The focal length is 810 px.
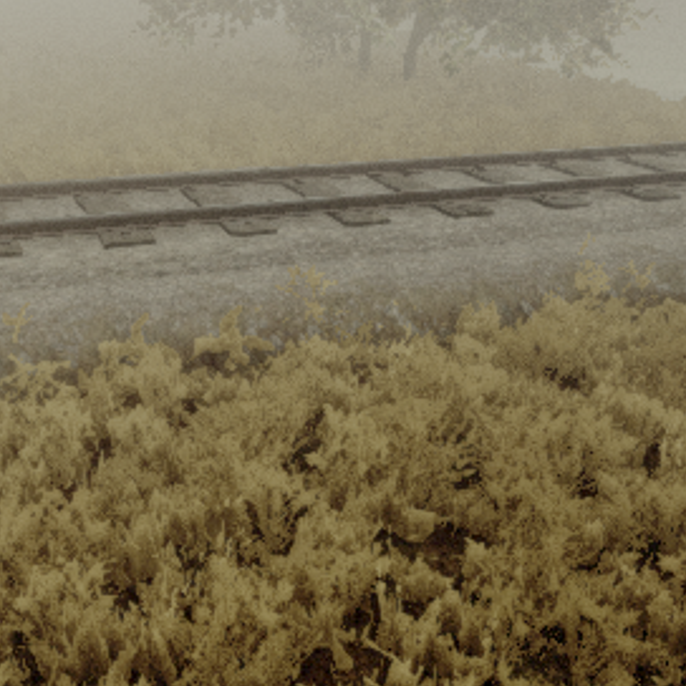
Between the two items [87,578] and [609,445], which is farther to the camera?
[609,445]

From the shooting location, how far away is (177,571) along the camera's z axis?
480 cm

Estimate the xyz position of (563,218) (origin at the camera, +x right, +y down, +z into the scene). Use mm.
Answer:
(2528, -1468, 10374)

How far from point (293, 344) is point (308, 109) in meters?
12.5

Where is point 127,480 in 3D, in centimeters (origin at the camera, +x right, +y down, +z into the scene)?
(-147, 93, 525)

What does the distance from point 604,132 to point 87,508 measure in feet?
48.3

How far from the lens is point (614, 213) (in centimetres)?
1072

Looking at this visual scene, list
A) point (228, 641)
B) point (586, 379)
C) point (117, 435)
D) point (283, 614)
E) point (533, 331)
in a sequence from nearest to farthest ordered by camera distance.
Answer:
point (228, 641), point (283, 614), point (117, 435), point (533, 331), point (586, 379)

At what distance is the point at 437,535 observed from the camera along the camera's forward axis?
555 cm

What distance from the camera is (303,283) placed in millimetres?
8128

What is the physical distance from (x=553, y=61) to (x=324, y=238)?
91.7 feet

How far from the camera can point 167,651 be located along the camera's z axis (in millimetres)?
3893

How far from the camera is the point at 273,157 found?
46.1ft

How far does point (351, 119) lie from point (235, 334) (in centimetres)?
1038

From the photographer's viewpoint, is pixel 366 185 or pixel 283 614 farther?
pixel 366 185

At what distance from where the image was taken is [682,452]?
6.38 m

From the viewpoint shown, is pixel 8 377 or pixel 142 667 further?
pixel 8 377

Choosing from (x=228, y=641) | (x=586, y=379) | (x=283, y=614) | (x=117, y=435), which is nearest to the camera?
(x=228, y=641)

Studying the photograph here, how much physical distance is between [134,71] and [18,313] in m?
17.0

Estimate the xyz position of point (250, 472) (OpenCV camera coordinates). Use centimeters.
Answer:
(-62, 85, 521)

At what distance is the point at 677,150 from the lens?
13.8 meters

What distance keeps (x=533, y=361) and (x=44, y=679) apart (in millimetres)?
5025

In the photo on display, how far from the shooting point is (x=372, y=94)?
19.2 m
